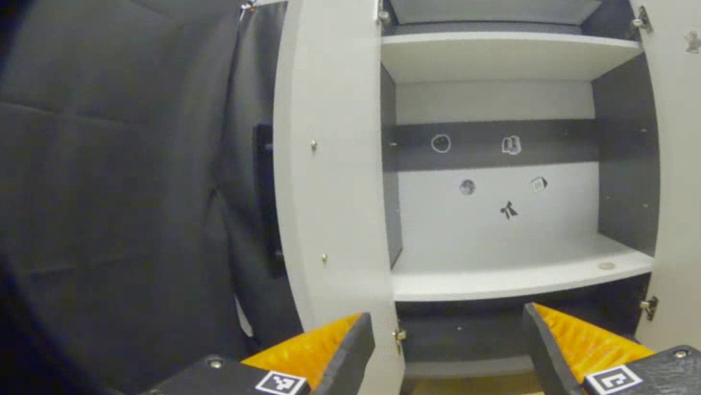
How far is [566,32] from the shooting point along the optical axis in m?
0.530

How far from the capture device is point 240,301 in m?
1.039

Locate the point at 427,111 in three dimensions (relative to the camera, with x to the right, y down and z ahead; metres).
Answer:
(0.178, -0.230, 0.684)

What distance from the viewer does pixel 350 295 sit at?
1.015ft

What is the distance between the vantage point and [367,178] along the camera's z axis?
39.4cm

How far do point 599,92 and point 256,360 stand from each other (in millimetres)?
817

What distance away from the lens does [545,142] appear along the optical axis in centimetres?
60.9

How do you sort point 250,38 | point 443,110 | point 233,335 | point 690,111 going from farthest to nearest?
point 250,38, point 233,335, point 443,110, point 690,111

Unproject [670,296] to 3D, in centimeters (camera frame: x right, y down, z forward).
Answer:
(50.2, 22.8, 27.6)

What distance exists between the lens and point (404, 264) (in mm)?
629

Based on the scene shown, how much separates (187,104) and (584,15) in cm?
120.4

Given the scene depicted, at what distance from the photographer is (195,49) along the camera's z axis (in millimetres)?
892

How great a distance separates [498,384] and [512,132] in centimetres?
69.3

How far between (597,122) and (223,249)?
120.2 cm

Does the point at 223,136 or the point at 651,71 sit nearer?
the point at 651,71

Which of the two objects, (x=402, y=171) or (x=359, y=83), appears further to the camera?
(x=402, y=171)

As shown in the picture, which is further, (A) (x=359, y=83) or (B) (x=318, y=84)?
(A) (x=359, y=83)

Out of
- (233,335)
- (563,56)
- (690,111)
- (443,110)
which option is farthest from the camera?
(233,335)

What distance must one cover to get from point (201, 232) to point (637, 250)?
3.856 feet

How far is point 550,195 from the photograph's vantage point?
62.5 cm

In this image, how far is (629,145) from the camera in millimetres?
415

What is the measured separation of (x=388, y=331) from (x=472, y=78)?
62.6 centimetres

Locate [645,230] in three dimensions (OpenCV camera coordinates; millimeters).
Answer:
(539, 98, 377)
